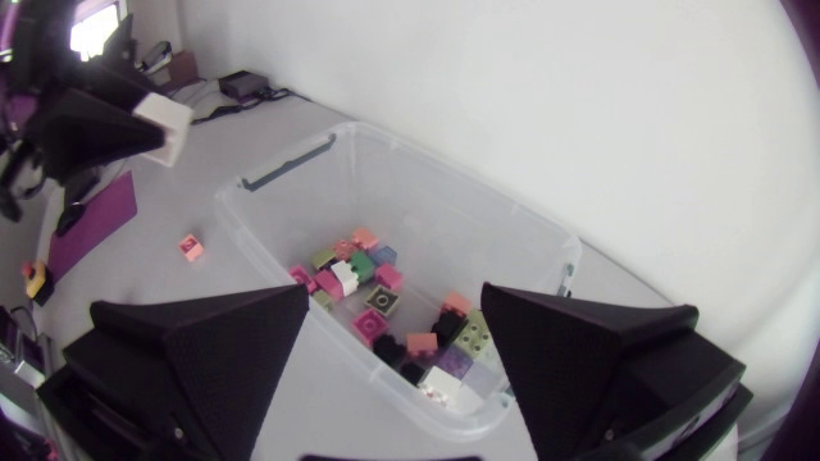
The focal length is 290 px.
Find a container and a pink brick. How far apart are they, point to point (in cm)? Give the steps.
Container: at (354, 178), depth ≈ 36.0 cm
Pink brick: at (328, 283), depth ≈ 33.4 cm
Difference in the image plane ≈ 13.0 cm
Depth difference = 36.0 − 33.4 = 2.6 cm
Distance = √(difference in the image plane² + depth difference²) = √(13.0² + 2.6²) = 13.3 cm
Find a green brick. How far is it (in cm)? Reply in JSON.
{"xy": [363, 264], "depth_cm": 35.8}
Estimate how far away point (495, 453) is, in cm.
22.0
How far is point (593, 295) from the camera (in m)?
0.369
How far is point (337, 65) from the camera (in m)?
0.648
